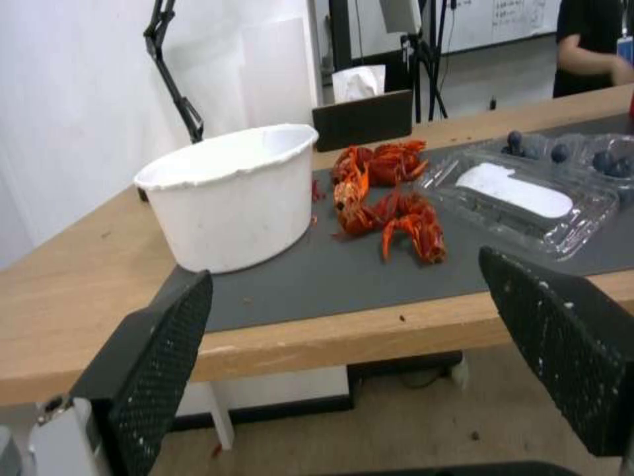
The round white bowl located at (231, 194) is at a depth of 32.7 centimeters.
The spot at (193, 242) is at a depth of 35.5 centimeters.
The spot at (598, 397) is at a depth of 6.9 centimeters.
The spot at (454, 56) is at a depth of 254.5 centimeters.
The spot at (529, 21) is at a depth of 230.7 centimeters.
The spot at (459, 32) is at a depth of 233.9 centimeters.
